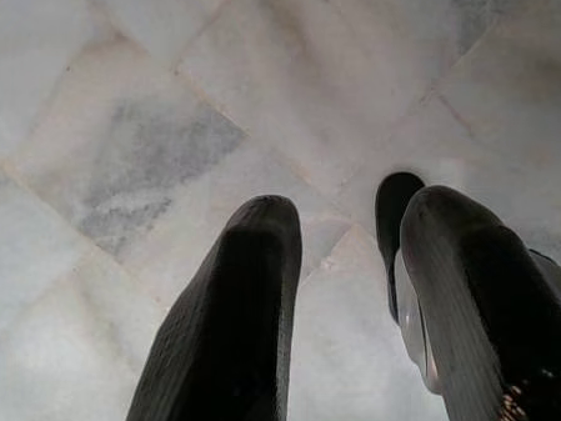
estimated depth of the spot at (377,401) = 67.6 centimeters
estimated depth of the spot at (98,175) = 71.2 centimeters
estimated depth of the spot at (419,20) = 62.5 centimeters
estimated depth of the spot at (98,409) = 74.5 centimeters
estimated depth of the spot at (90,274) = 72.8 centimeters
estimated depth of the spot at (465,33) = 61.7 centimeters
